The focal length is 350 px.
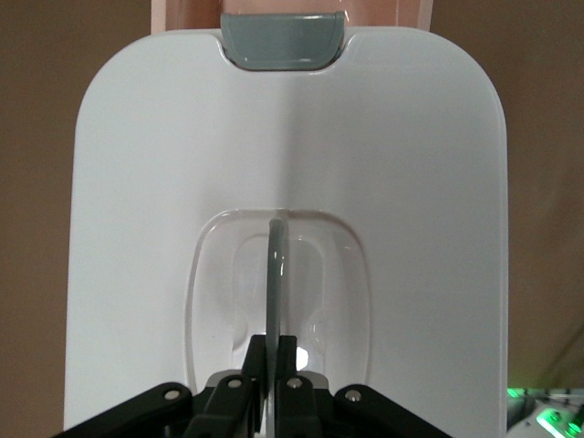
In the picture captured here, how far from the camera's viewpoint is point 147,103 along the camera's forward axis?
0.629 ft

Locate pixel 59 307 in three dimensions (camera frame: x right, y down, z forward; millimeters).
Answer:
(-312, 112, 465)

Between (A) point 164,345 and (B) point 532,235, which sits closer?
(A) point 164,345

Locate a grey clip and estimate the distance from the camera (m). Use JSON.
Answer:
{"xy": [283, 37], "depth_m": 0.175}

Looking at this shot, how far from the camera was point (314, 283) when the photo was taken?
192 mm

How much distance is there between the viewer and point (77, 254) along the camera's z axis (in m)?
0.188

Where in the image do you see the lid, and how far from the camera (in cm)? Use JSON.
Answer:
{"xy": [147, 228], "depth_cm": 19.6}

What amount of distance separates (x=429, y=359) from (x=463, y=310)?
1.20 inches

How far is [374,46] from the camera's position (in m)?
0.185

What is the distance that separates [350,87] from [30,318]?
509 mm

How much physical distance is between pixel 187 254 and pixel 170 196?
0.110 ft

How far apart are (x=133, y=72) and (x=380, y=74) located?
13.3 centimetres

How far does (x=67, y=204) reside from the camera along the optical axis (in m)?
0.436

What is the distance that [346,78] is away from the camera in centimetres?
18.7

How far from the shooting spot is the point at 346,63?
187 millimetres

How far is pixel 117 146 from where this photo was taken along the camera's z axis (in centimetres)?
19.2

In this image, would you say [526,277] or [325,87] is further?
[526,277]

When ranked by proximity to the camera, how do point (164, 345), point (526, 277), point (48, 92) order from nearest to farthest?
point (164, 345) < point (48, 92) < point (526, 277)

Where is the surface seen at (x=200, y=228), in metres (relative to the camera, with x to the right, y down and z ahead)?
(-0.053, 0.003, 0.198)
